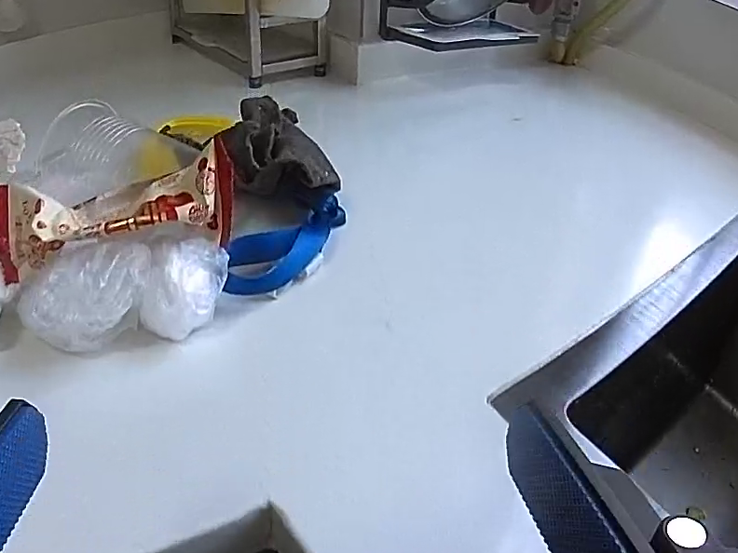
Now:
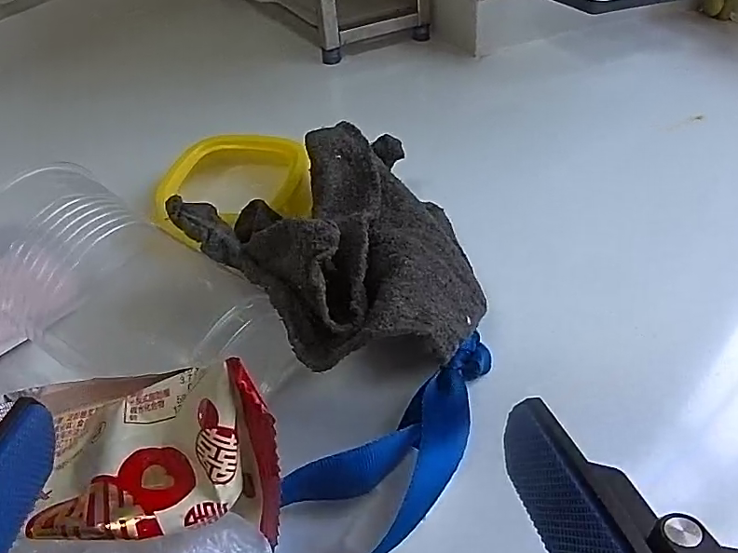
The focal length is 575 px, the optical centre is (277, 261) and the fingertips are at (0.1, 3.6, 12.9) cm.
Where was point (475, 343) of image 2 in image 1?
[335, 204]
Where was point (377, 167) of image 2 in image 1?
[281, 112]
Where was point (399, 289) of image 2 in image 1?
[289, 150]
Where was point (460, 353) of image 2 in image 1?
[325, 204]
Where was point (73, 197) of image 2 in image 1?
[111, 118]
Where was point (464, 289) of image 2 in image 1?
[325, 164]
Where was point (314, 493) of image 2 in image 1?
[245, 254]
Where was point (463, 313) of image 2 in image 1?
[323, 169]
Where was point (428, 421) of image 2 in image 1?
[307, 226]
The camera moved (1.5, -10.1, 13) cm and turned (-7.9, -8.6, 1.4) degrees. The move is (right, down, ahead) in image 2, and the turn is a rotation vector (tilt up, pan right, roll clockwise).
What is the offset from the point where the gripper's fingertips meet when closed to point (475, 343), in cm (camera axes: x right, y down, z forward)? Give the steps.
Match in image 1: (335, 204)
Lens distortion: small
With the camera's turn undone = (335, 204) rotated by (7.9, 8.6, -1.4) degrees = (424, 117)
Shift in y = 117 - 343 = -226 px
Pixels from centre = 117 - 261 = -144 px
Depth = (focal length × move down - pixels from centre × move ahead) / shift = (575 × (-10.1) - (-144) × 13) / (-226) = (-5807.5 - (-1872)) / (-226) = -3935.5 / (-226) = 17.4 cm
Right of the camera ≈ 6.3 cm
Down from the camera ≈ 2.6 cm
From the fingertips = (right, down, depth) - fingertips = (6.3, 2.6, 17.4) - (0.1, 3.6, 12.9) = (6.2, -1.0, 4.5) cm
Between the fingers? no
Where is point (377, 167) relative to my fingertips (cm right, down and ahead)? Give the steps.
Match in image 1: (281, 112)
Lens distortion: small
With the camera's turn undone = (281, 112) rotated by (7.9, 8.6, -1.4) degrees = (366, 20)
Shift in y = 20 - 167 = -147 px
Pixels from centre = 20 - 261 = -241 px
Depth = (focal length × move down - pixels from centre × move ahead) / shift = (575 × (-10.1) - (-241) × 13) / (-147) = (-5807.5 - (-3133)) / (-147) = -2674.5 / (-147) = 18.2 cm
Right of the camera = (x - centre x) × depth / focal length = (377 - 277) × 18.2 / 575 = 3.2 cm
Down from the camera = (y - centre y) × depth / focal length = (167 - 261) × 18.2 / 575 = -3.0 cm
From the fingertips = (right, down, depth) - fingertips = (3.2, -3.0, 18.2) - (0.1, 3.6, 12.9) = (3.1, -6.6, 5.3) cm
Between the fingers? no
